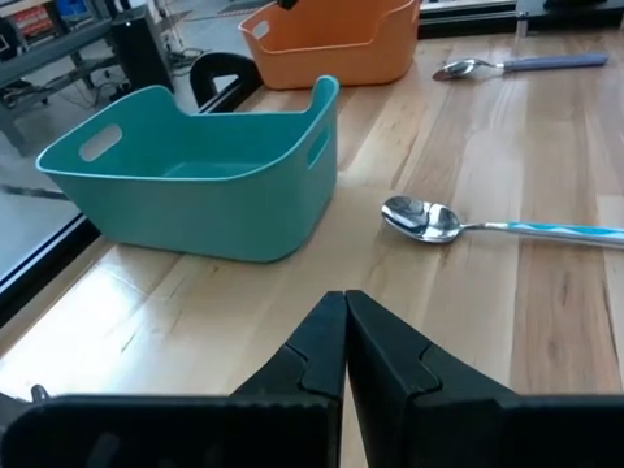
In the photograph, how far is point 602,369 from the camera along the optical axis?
18.9cm

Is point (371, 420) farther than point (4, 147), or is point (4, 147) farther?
point (4, 147)

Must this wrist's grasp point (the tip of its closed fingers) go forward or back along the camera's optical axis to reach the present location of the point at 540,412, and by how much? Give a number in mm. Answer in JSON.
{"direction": "back", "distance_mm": 74}

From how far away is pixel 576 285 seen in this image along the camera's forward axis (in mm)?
226

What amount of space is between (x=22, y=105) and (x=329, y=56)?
361.4 cm

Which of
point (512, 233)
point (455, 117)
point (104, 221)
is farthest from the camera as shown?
point (455, 117)

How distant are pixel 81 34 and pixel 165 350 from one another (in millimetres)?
3887

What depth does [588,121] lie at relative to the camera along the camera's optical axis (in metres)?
0.346

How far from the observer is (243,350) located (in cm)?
23.5

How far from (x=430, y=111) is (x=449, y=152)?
0.082m

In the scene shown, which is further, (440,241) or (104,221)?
(104,221)

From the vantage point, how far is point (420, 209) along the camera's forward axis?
0.274 m

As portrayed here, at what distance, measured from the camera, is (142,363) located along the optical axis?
0.242 metres

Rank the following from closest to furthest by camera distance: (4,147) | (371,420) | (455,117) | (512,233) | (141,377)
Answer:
1. (371,420)
2. (141,377)
3. (512,233)
4. (455,117)
5. (4,147)

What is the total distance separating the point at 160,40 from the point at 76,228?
3.405 meters

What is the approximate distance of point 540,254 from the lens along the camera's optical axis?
0.812 feet

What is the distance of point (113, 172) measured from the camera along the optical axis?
0.359 meters

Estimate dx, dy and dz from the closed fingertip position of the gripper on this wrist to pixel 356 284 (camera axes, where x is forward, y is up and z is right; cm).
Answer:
(14.8, -1.0, 1.8)

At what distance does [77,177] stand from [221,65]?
1.105ft

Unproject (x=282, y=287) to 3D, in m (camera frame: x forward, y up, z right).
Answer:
(0.267, -0.034, -0.019)

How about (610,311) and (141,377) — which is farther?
(141,377)

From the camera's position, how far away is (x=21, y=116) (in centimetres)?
351.6

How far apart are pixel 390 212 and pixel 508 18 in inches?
16.01

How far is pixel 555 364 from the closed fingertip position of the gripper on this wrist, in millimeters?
140

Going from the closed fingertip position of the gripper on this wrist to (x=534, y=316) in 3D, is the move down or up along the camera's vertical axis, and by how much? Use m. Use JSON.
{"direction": "down", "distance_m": 0.022}

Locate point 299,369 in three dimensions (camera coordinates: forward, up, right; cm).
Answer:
(6.4, -2.1, -0.2)

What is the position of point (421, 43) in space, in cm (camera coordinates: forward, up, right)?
(56.3, 25.4, 14.7)
